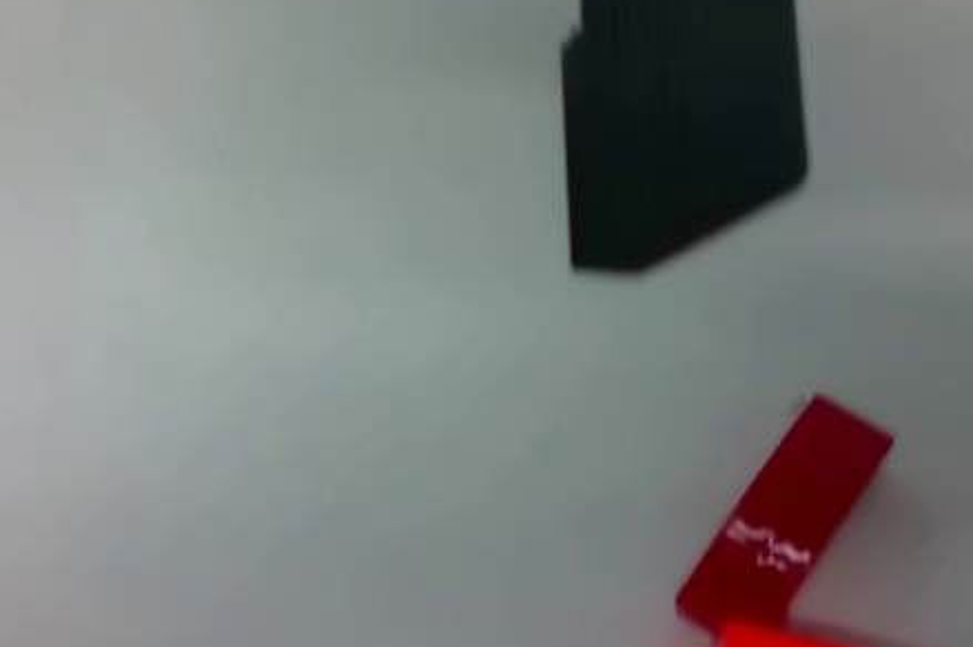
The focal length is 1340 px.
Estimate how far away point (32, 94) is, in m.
0.295
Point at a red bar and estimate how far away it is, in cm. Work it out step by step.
Pixel: (787, 510)
Edges: (716, 632), (854, 412)
Size in the image = √((854 - 716)² + (632 - 412)²) = 260 px
Physical size ≈ 4.6 cm
Depth = focal length · physical size / size in the image = 1340 · 4.6 / 260 = 23.7 cm
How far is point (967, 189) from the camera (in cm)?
27.6
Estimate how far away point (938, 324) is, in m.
0.258
